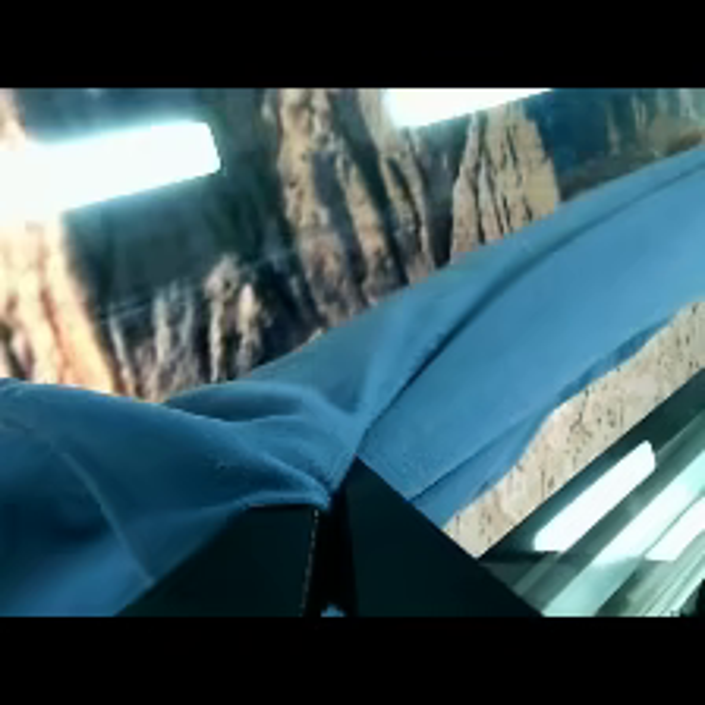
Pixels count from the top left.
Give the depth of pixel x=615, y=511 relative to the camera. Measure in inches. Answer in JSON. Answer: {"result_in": 28.7}
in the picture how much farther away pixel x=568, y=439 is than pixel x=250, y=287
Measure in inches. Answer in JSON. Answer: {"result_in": 8.4}
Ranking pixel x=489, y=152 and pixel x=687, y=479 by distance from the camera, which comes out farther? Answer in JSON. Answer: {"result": "pixel x=687, y=479"}
